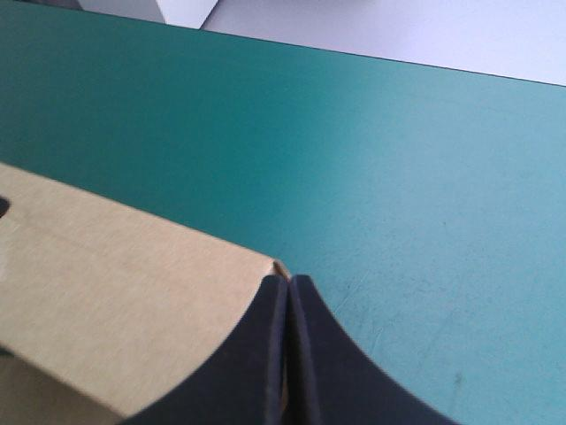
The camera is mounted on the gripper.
The spot at pixel (490, 260) or the spot at pixel (411, 103): which one is farther away from the camera?
Answer: the spot at pixel (411, 103)
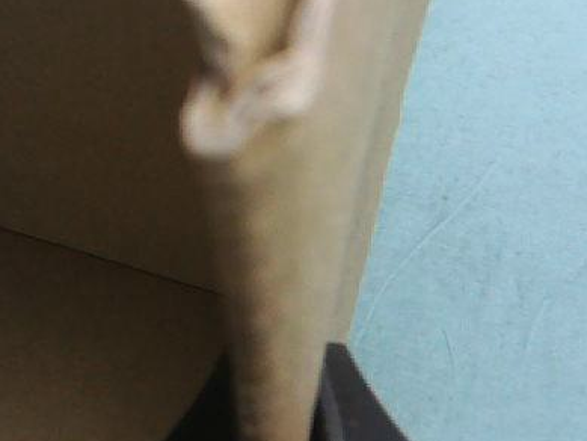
The spot at pixel (489, 236) or the spot at pixel (97, 358): which one is farther away from the camera?
Answer: the spot at pixel (489, 236)
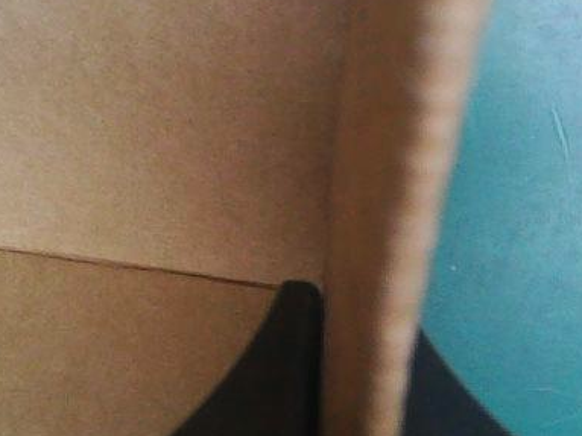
The spot at pixel (272, 406) or the spot at pixel (234, 128): which one is farther away from the camera?
Answer: the spot at pixel (234, 128)
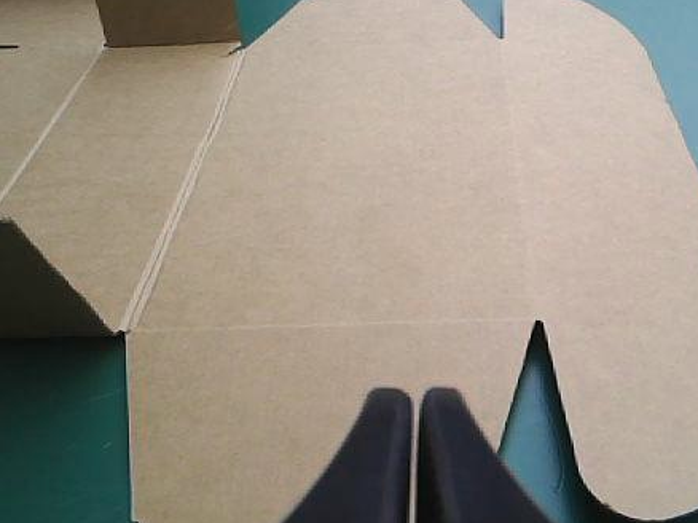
The spot at pixel (88, 99) or the spot at pixel (24, 424): which one is farther away from the camera?
Answer: the spot at pixel (88, 99)
